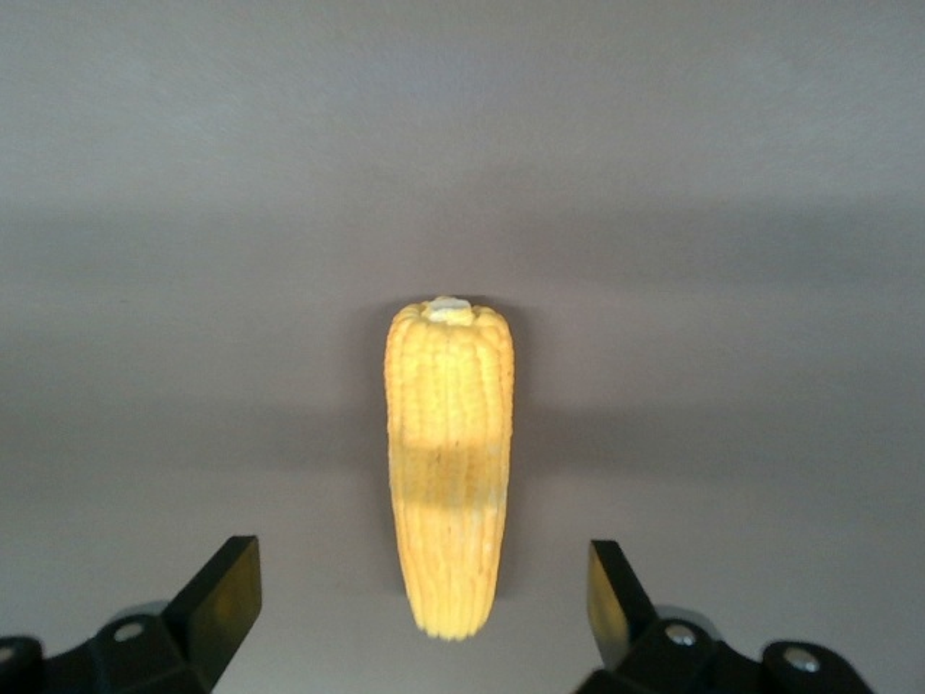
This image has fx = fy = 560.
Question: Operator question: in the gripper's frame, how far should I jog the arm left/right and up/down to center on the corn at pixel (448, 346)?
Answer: 0.005 m to the right, 0.056 m up

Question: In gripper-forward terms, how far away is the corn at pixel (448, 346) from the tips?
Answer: 0.041 m

